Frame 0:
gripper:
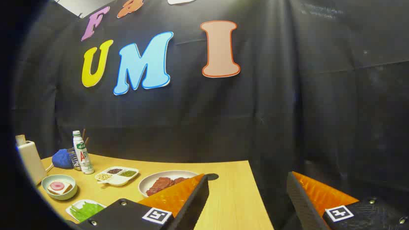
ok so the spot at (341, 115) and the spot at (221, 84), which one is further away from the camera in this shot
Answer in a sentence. Comparing the spot at (221, 84) and the spot at (341, 115), the more distant object is the spot at (221, 84).
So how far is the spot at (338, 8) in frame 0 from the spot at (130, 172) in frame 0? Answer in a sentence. Taking depth into account, the spot at (338, 8) in frame 0 and the spot at (130, 172) in frame 0 are 1.173 metres apart.
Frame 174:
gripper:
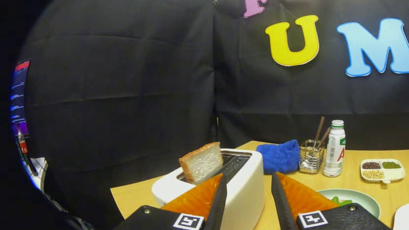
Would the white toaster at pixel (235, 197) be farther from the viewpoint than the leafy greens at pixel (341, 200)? nope
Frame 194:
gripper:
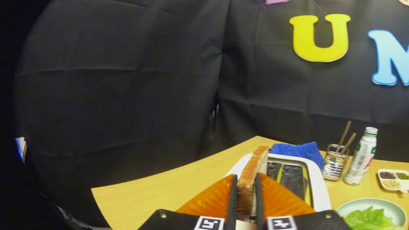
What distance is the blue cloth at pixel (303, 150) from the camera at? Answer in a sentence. The camera's distance to the blue cloth at pixel (303, 150) comes out to 0.423 metres.
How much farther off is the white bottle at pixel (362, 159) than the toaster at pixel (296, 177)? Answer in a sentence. Depth-wise, the white bottle at pixel (362, 159) exceeds the toaster at pixel (296, 177) by 0.086 metres.
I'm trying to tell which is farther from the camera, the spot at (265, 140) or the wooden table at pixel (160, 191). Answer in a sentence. Between the spot at (265, 140) and the wooden table at pixel (160, 191), the greater distance from the camera belongs to the spot at (265, 140).
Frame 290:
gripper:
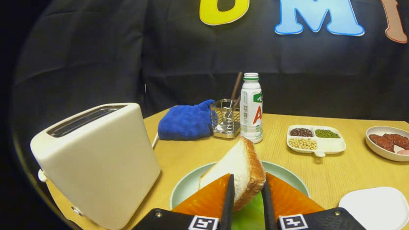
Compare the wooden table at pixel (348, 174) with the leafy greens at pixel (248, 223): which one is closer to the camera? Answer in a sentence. Of the two, the wooden table at pixel (348, 174) and the leafy greens at pixel (248, 223), the one nearest the camera is the leafy greens.
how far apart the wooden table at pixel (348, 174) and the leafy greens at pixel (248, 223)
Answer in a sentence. Taking depth into account, the wooden table at pixel (348, 174) and the leafy greens at pixel (248, 223) are 0.232 metres apart.
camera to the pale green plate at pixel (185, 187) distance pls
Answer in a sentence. The photo places the pale green plate at pixel (185, 187) at a depth of 0.233 metres.
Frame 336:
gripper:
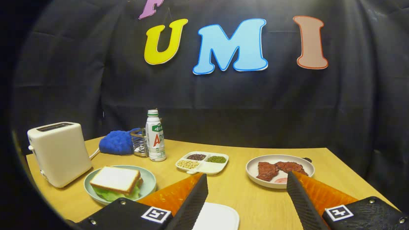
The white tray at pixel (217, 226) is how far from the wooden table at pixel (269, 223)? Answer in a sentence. The wooden table at pixel (269, 223) and the white tray at pixel (217, 226) sit about 0.095 metres from each other.
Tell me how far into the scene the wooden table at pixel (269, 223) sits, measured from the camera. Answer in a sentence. The wooden table at pixel (269, 223) lies at roughly 0.214 metres from the camera.
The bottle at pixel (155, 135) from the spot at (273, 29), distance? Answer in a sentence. The segment joining the bottle at pixel (155, 135) and the spot at (273, 29) has a length of 0.700 metres.
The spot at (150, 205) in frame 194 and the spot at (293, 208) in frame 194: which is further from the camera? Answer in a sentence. Between the spot at (293, 208) in frame 194 and the spot at (150, 205) in frame 194, the one that lies farther from the camera is the spot at (150, 205) in frame 194.
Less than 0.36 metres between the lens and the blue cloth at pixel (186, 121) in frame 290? nope
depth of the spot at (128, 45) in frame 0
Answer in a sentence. The camera is separated from the spot at (128, 45) in frame 0 by 0.718 metres.
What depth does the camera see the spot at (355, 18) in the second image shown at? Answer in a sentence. The spot at (355, 18) in the second image shown is at a depth of 0.341 metres.
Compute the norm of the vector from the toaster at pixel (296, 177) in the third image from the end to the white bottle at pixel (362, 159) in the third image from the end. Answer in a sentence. Going straight from the toaster at pixel (296, 177) in the third image from the end to the white bottle at pixel (362, 159) in the third image from the end covers 0.303 metres.
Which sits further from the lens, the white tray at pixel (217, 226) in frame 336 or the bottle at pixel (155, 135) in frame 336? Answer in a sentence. Of the two, the bottle at pixel (155, 135) in frame 336 and the white tray at pixel (217, 226) in frame 336, the farther is the bottle.
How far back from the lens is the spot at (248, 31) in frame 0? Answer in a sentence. The estimated depth of the spot at (248, 31) in frame 0 from the camera is 0.616 metres.
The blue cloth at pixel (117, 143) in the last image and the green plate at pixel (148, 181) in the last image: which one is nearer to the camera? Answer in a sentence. In the comparison between the blue cloth at pixel (117, 143) in the last image and the green plate at pixel (148, 181) in the last image, the closer to the camera is the green plate.
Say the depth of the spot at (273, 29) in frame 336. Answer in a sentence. From where the picture was taken, the spot at (273, 29) in frame 336 is about 0.585 metres away.
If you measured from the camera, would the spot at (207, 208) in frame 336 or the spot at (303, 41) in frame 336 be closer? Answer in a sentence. Looking at the spot at (207, 208) in frame 336 and the spot at (303, 41) in frame 336, what sits nearer the lens is the spot at (207, 208) in frame 336.
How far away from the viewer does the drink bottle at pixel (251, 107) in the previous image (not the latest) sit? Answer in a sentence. The scene depth at the drink bottle at pixel (251, 107) in the previous image (not the latest) is 0.379 metres.
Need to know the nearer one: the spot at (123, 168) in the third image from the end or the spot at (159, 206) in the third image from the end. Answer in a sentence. Of the two, the spot at (123, 168) in the third image from the end and the spot at (159, 206) in the third image from the end, the one nearest the camera is the spot at (159, 206) in the third image from the end.
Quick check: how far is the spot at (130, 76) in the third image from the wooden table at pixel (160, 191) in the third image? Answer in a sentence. The direct distance between the spot at (130, 76) in the third image and the wooden table at pixel (160, 191) in the third image works out to 0.575 metres.
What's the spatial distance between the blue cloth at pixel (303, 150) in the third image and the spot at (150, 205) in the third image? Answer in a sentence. Between the blue cloth at pixel (303, 150) in the third image and the spot at (150, 205) in the third image, the distance is 0.466 metres.
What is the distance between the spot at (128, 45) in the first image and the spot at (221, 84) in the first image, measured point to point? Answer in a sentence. Measured point to point, the spot at (128, 45) in the first image and the spot at (221, 84) in the first image are 0.569 metres apart.
